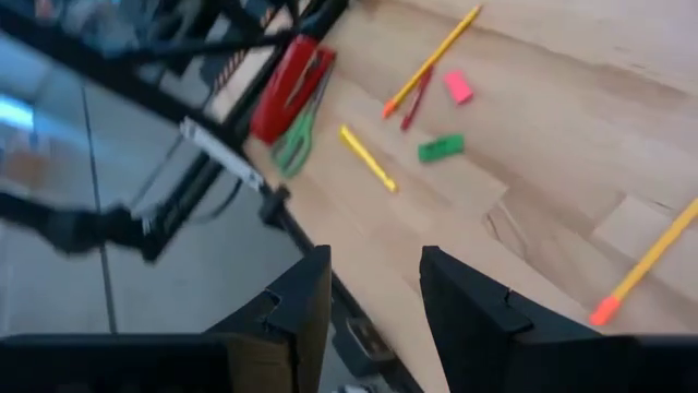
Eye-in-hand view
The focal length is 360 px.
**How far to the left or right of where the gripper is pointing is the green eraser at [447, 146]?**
Right 10.1 centimetres

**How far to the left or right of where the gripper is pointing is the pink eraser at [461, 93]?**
Right 12.0 centimetres

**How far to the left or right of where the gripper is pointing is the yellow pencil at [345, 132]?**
Left 1.2 centimetres

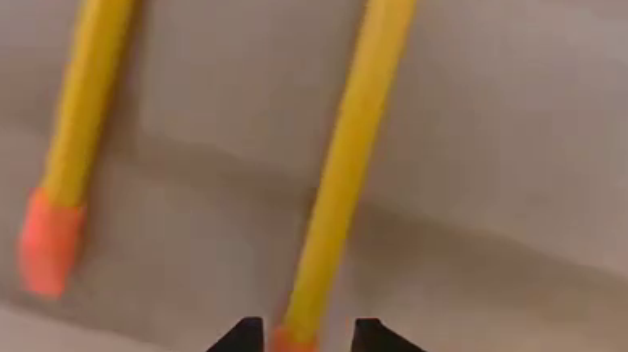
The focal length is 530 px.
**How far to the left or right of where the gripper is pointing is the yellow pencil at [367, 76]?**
Right 0.7 centimetres

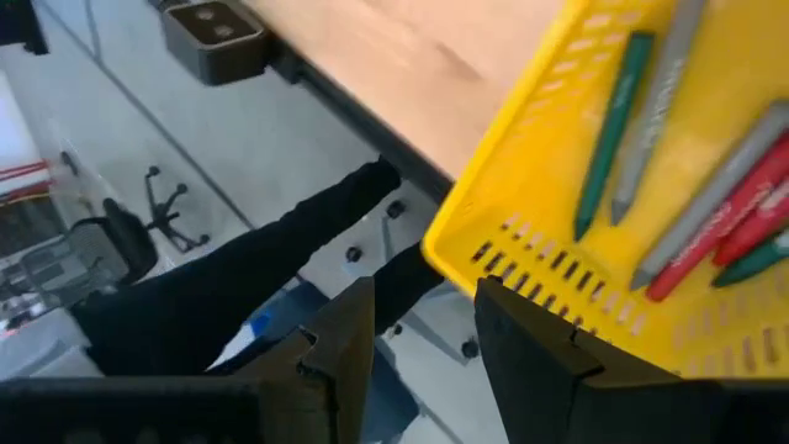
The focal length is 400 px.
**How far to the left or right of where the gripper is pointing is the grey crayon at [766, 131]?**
Right 10.7 centimetres

